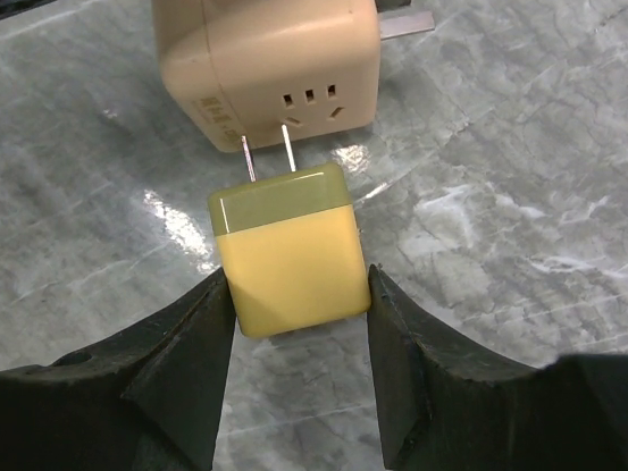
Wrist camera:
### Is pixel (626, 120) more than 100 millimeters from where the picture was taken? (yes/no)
Yes.

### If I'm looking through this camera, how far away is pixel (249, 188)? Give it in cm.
12.7 centimeters.

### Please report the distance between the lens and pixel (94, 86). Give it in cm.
17.7 centimeters.

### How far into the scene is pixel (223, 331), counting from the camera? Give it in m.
0.126 meters.

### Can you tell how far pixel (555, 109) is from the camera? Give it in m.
0.164 meters.

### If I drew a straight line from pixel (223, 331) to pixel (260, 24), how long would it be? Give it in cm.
8.2 centimeters.

